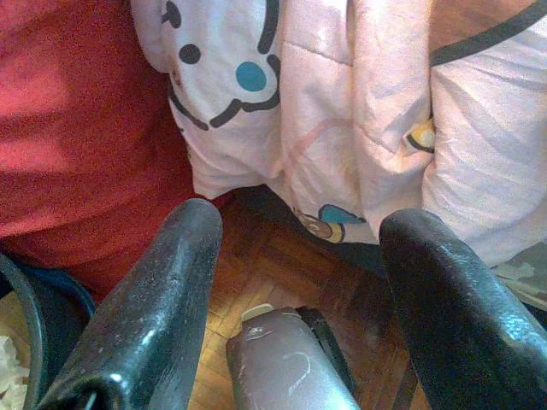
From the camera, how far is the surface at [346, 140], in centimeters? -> 26.6 cm
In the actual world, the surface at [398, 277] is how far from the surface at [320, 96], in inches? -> 7.6 in
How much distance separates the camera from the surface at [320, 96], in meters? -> 0.255 m
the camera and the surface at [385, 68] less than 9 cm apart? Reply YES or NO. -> NO
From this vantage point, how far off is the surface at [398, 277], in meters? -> 0.092 m
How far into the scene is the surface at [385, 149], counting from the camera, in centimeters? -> 23.7 cm
